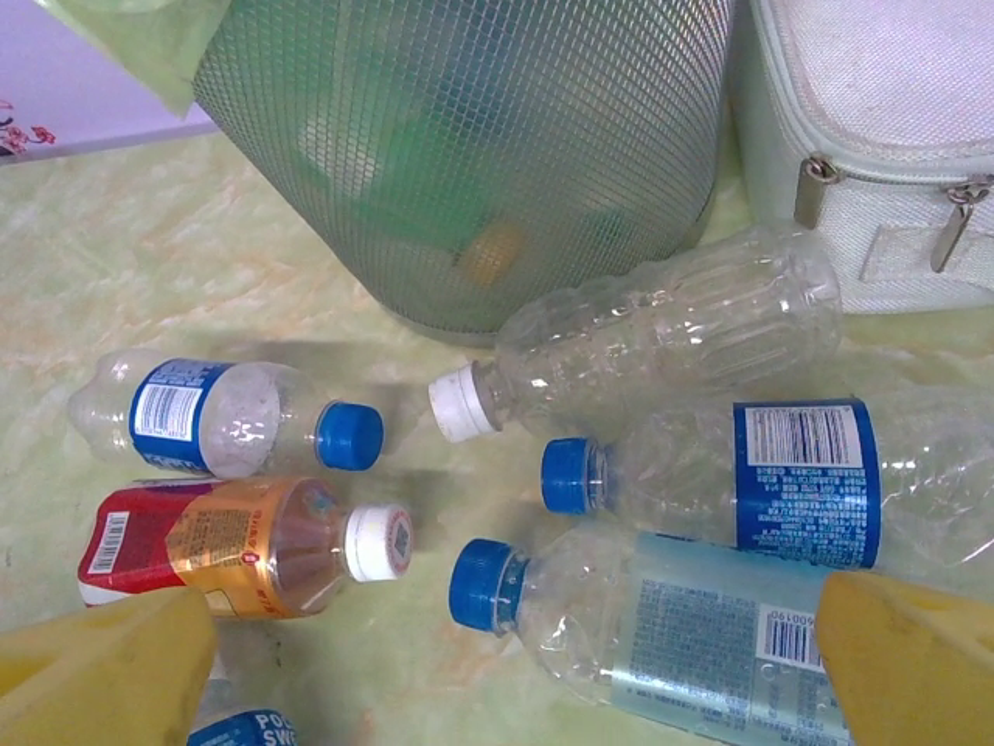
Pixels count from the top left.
Prompt: x, y, z in cm of the blue-labelled bottle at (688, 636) relative to the camera (x right, y up, z backward)?
Response: (5.5, -7.6, -17.5)

